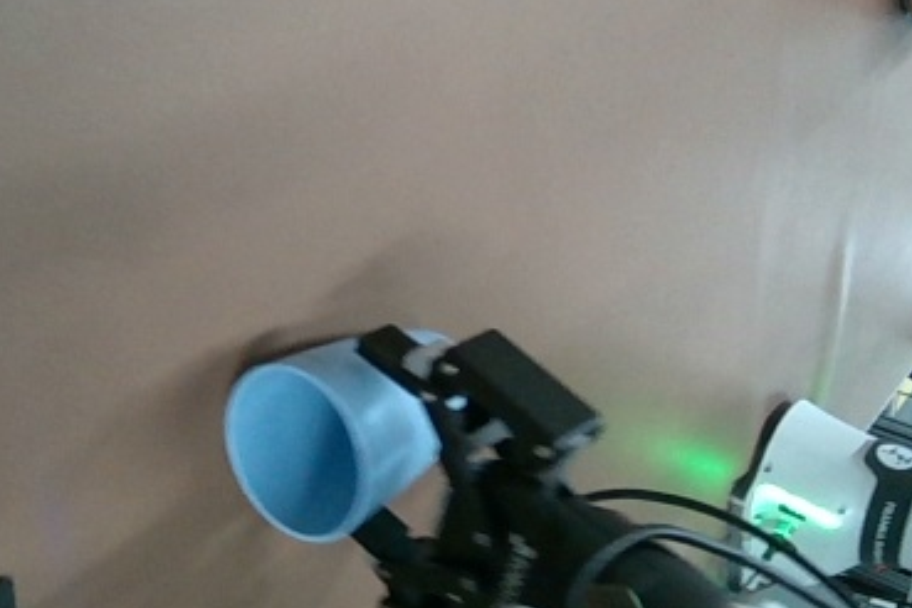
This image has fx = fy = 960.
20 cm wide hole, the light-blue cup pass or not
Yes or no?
yes
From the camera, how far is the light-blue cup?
approximately 38.6 cm
